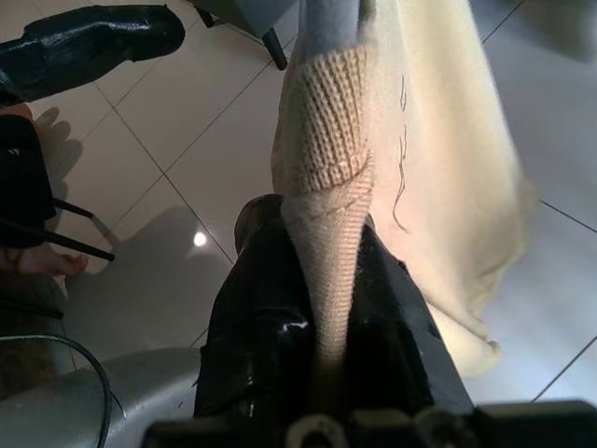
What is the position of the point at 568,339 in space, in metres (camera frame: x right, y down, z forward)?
(0.429, 0.191, 0.597)

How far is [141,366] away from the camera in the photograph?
1.163 feet

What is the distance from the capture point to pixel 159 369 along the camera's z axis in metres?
0.362

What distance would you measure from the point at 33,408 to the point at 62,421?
0.076 feet

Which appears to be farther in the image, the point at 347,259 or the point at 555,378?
the point at 555,378

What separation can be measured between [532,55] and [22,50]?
98.7 cm

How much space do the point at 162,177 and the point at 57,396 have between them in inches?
41.73

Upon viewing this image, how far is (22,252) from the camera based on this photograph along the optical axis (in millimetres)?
1041

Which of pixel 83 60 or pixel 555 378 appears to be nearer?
pixel 83 60

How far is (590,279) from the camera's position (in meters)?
0.609

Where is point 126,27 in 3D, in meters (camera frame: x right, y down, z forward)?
(-0.067, -0.075, 0.146)

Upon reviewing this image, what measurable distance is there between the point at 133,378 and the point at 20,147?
35.37 inches

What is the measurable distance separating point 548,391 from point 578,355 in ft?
0.241

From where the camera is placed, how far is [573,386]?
0.576 meters

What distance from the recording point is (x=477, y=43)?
207 mm

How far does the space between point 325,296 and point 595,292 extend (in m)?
0.725

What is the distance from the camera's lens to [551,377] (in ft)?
1.946

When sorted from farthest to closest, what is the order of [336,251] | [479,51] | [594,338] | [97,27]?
[594,338]
[479,51]
[97,27]
[336,251]

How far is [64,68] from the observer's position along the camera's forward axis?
0.146 metres

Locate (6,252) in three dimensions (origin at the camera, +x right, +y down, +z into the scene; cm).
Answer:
(-79.9, 9.1, 102.8)

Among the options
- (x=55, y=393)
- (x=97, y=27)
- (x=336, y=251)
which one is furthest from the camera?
(x=55, y=393)

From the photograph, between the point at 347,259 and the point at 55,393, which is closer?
the point at 347,259

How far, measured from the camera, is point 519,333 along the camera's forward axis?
0.631m
